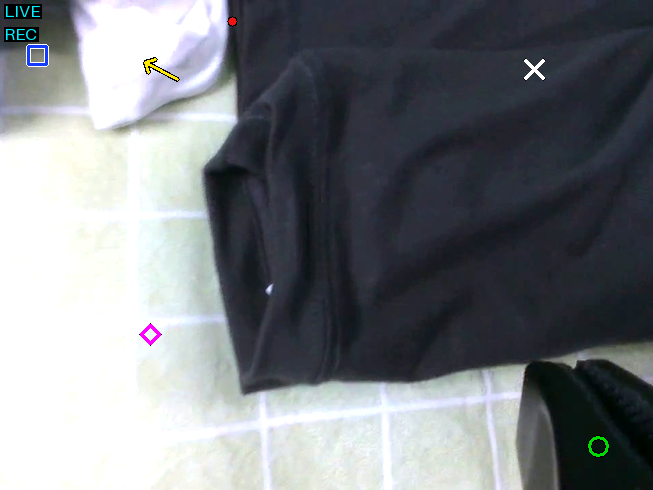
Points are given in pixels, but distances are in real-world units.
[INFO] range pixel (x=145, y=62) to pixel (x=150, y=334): 0.10 m.
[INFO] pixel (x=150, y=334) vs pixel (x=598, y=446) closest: Pixel (x=598, y=446).
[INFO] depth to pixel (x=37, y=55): 0.23 m.
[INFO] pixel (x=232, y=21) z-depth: 0.25 m.
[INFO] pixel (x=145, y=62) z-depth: 0.22 m.
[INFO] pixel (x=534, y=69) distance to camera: 0.25 m.
